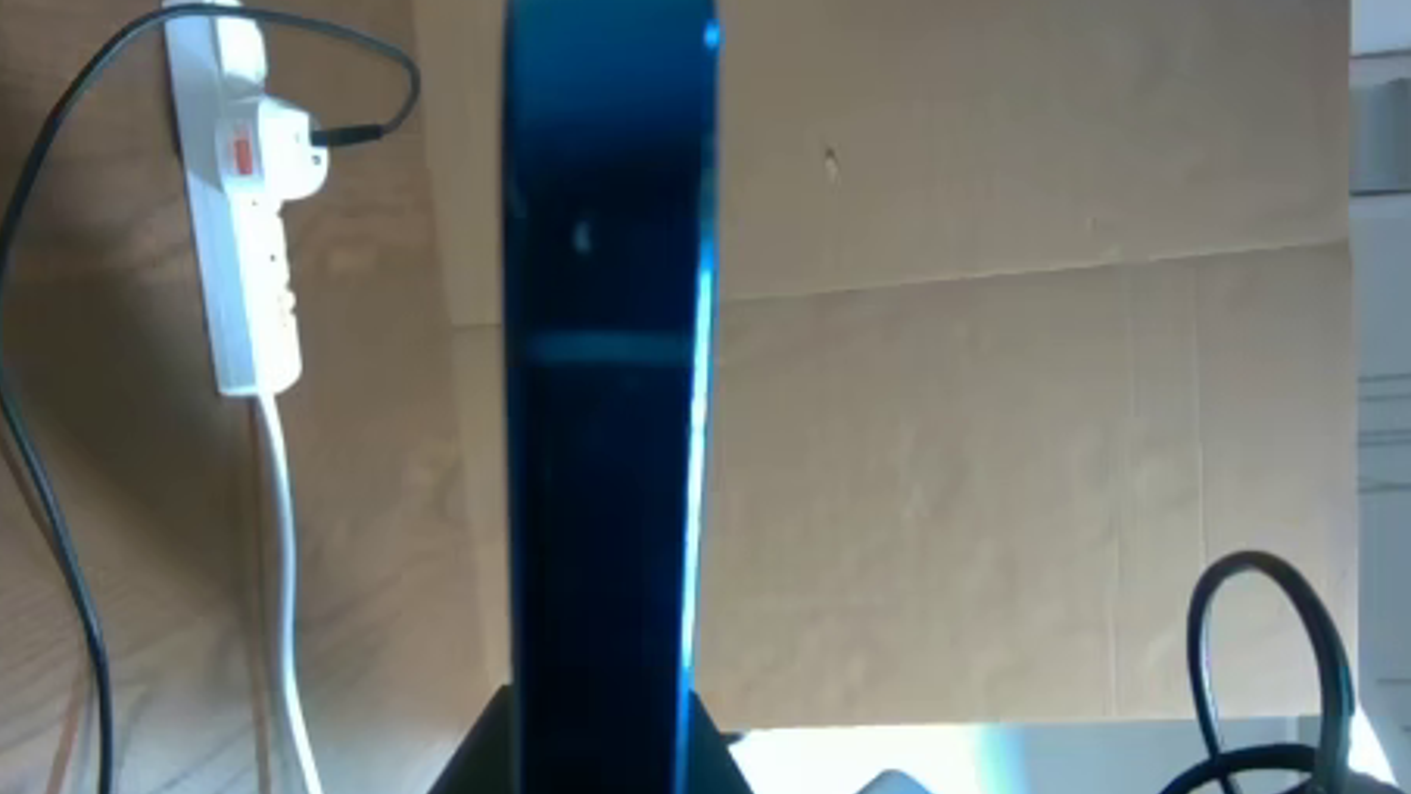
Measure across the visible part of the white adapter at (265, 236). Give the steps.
Real size ≈ 19.3 cm
Endpoints: (231, 19), (289, 385)
Size in the image = sqrt((289 - 231)^2 + (385 - 19)^2) = 371 px
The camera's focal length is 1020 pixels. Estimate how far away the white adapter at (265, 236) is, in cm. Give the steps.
Depth = focal length * real size / size in the image = 1020 * 19.3 / 371 = 53.1 cm
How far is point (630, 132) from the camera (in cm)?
4.9
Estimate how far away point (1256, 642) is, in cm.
86.6
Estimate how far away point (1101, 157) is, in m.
0.84
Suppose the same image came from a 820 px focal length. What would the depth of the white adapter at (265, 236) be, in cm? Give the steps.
Depth = focal length * real size / size in the image = 820 * 19.3 / 371 = 42.7 cm
